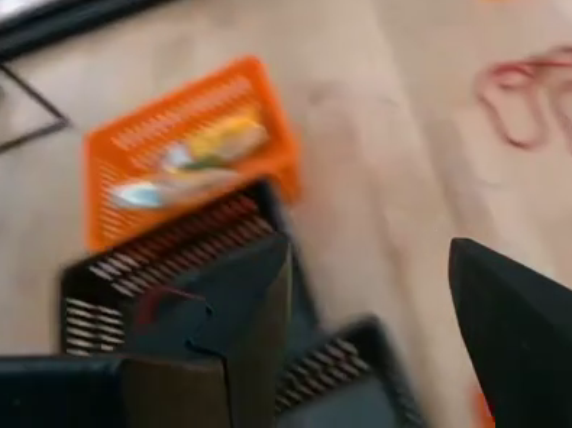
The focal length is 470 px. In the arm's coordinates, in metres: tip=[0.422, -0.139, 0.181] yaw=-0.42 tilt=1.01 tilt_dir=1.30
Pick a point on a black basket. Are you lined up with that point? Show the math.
Black basket: at (104, 282)
Going straight down, the gripper lands at: (427, 404)
Offset right in the picture ≈ -0.202 m
Offset up in the picture ≈ 0.079 m
Picture right, in the arm's axes = (cos(yaw), sin(yaw)) = (cos(-0.42), sin(-0.42)) = (0.913, -0.408)
Picture up, in the arm's axes = (-sin(yaw), cos(yaw)) = (0.408, 0.913)
Move = offset right · picture right + offset up · picture up = -0.202 · (0.913, -0.408) + 0.079 · (0.408, 0.913) = (-0.152, 0.155) m
Goal = tip + move = (0.422, -0.139) + (-0.152, 0.155) = (0.270, 0.016) m
Distance to move = √((-0.152)² + 0.155²) = 0.217 m
Lined up (within 0.02 m)? 0.217 ≥ 0.02, so no
